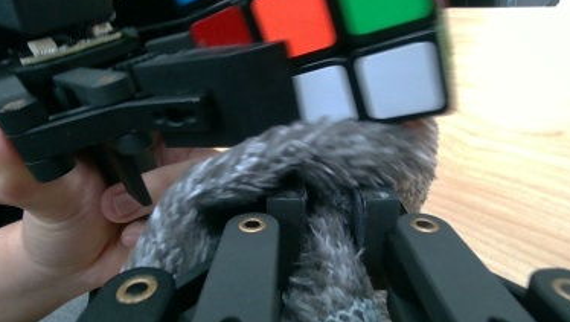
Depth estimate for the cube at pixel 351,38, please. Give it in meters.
0.071m

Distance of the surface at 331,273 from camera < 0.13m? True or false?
true

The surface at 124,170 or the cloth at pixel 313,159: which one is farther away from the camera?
the surface at 124,170

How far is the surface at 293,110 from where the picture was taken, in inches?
3.2in

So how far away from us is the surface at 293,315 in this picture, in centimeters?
7.1cm

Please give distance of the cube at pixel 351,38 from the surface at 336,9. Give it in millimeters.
7mm

